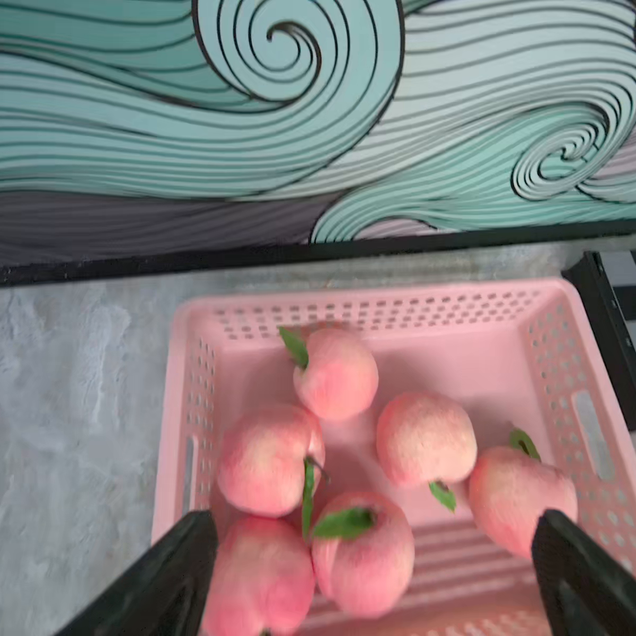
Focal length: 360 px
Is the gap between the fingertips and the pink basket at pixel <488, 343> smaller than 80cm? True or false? true
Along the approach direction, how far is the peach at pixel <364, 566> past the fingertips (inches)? 3.1
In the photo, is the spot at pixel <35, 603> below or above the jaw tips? below
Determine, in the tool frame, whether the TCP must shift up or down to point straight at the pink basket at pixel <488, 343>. down
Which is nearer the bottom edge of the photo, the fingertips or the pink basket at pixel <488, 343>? the fingertips
